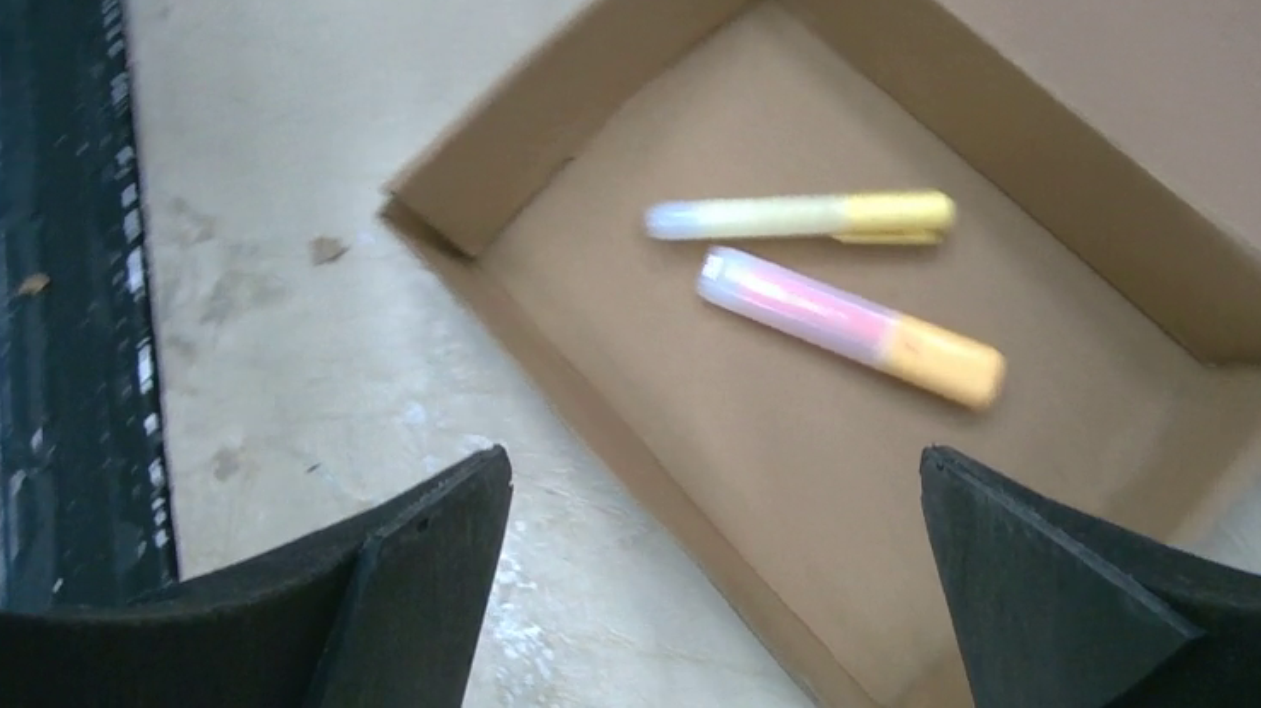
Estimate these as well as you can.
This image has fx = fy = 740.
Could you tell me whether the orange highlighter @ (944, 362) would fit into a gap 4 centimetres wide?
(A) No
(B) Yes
(B) Yes
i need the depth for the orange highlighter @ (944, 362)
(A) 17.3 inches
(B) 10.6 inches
(B) 10.6 inches
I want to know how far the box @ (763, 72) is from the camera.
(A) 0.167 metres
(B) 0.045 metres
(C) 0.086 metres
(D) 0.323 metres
(D) 0.323 metres
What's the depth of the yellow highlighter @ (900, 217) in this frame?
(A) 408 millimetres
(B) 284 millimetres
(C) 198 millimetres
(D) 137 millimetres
(B) 284 millimetres
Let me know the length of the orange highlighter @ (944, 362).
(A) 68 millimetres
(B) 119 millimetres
(B) 119 millimetres
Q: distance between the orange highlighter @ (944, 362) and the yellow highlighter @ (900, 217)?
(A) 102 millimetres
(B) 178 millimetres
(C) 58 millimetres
(C) 58 millimetres
